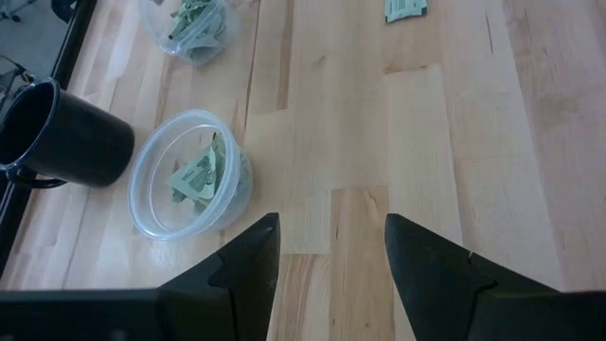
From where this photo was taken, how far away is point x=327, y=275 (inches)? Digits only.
8.5
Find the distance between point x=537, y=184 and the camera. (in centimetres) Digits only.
18.1
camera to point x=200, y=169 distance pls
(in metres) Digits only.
0.253
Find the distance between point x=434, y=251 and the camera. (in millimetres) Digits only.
75
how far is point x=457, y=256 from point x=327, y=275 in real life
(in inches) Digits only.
6.1
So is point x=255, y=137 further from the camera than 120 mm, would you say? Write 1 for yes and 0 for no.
1
